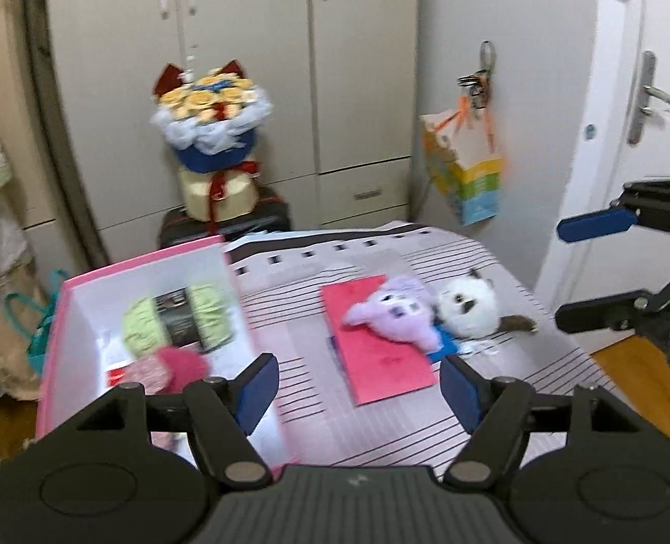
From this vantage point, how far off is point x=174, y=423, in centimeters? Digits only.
8.6
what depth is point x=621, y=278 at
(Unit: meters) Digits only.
0.922
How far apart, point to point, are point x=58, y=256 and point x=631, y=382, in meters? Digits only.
2.109
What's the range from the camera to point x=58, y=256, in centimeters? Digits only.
106.3
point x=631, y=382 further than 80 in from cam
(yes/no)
No
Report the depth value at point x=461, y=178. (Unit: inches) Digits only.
32.6
